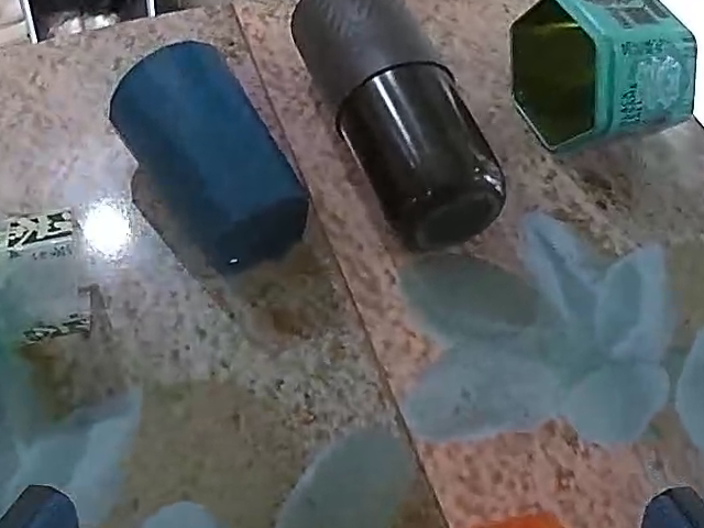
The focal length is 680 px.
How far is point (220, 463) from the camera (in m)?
0.302
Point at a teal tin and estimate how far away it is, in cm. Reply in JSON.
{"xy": [601, 63], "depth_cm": 36.3}
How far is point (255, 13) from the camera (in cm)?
48.7
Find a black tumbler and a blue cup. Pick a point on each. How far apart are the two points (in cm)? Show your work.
Black tumbler: at (405, 122), depth ≈ 34.5 cm
Blue cup: at (185, 117), depth ≈ 32.9 cm
Difference across the image ≈ 11.3 cm
Depth difference = 34.5 − 32.9 = 1.6 cm
Total distance = √(difference across the image² + depth difference²) = √(11.3² + 1.6²) = 11.4 cm
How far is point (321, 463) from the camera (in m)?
0.309
